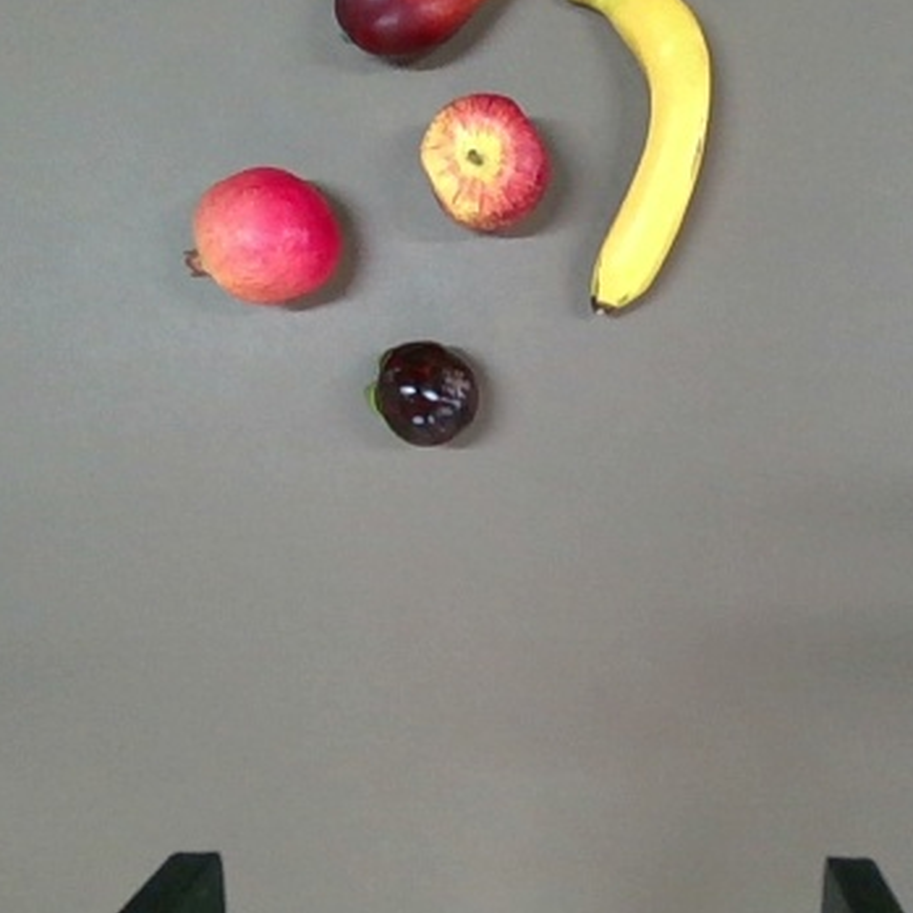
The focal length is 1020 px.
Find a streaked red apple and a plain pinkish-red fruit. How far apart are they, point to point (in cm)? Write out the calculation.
Streaked red apple: pixel (482, 147), depth ≈ 54.5 cm
Plain pinkish-red fruit: pixel (268, 228), depth ≈ 54.9 cm
Offset in the image plane ≈ 12.4 cm
Depth offset = 54.9 − 54.5 = 0.4 cm
Straight-line distance = √(offset in the image plane² + depth offset²) = √(12.4² + 0.4²) = 12.4 cm
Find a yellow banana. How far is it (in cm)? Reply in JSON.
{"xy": [663, 32], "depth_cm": 55.5}
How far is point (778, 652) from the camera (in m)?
0.644
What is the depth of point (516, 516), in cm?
63.9
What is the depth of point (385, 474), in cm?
63.8
